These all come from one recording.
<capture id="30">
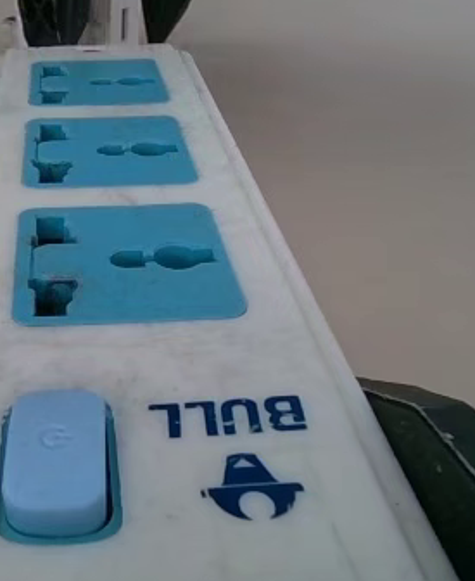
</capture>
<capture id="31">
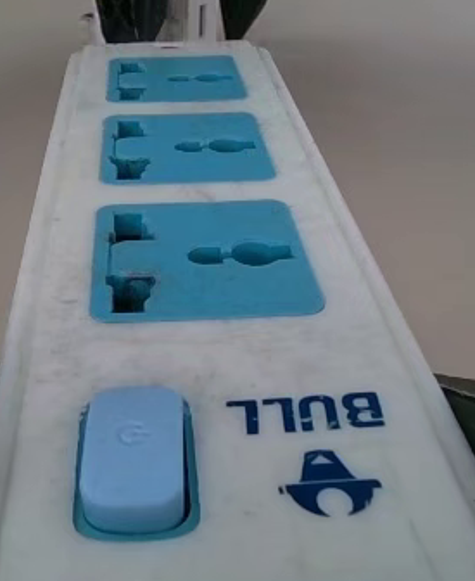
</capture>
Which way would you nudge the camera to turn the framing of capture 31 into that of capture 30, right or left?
right

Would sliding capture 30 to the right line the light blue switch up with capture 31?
yes

